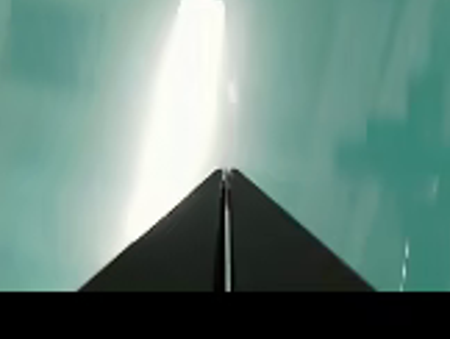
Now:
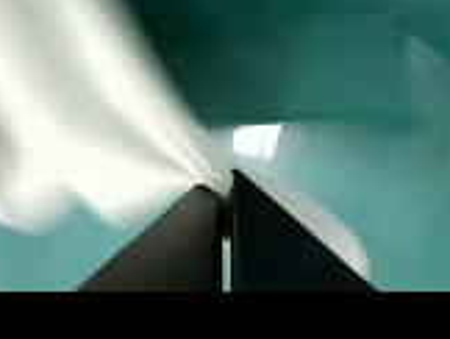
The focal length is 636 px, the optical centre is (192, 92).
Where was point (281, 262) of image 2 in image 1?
on the gripper
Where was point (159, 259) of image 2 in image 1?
on the gripper
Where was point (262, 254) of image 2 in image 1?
on the gripper
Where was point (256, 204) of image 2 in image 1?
on the gripper
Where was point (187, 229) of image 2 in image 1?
on the gripper
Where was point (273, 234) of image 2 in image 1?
on the gripper
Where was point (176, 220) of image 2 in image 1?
on the gripper
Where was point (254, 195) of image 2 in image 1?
on the gripper
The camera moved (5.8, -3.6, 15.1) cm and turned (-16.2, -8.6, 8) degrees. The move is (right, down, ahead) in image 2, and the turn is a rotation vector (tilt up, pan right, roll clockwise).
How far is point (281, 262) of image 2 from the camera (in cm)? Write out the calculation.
In image 1: it moves with the camera, so can't triangulate
Depth ≈ 11.5 cm
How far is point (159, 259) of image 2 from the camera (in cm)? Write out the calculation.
In image 1: it moves with the camera, so can't triangulate
Depth ≈ 11.4 cm
